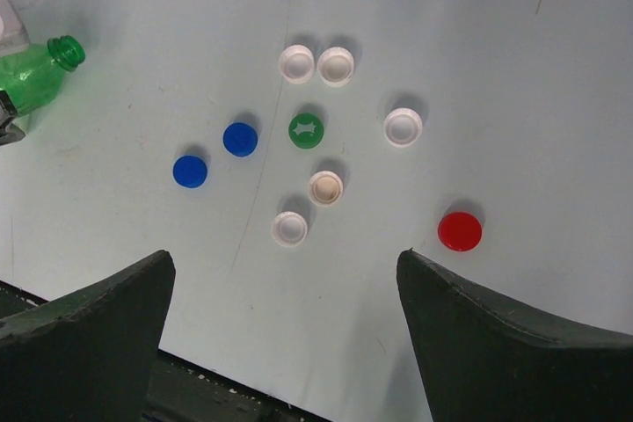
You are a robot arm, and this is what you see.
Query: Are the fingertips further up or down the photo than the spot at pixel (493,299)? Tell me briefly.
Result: The fingertips are further up in the photo.
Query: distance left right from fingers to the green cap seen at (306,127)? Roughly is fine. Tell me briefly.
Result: Probably 2 centimeters right.
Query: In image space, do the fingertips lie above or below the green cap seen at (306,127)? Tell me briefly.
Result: In the image, the fingertips are below the green cap seen at (306,127).
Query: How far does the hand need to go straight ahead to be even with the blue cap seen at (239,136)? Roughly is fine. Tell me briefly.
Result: It's 19 centimeters.
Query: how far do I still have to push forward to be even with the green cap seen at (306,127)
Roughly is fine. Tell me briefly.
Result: 18 centimeters.
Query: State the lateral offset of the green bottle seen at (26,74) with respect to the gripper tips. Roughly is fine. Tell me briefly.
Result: Looks like 24 centimeters left.
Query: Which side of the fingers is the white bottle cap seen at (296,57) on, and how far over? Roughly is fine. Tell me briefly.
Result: Estimate: 1 centimeter right.
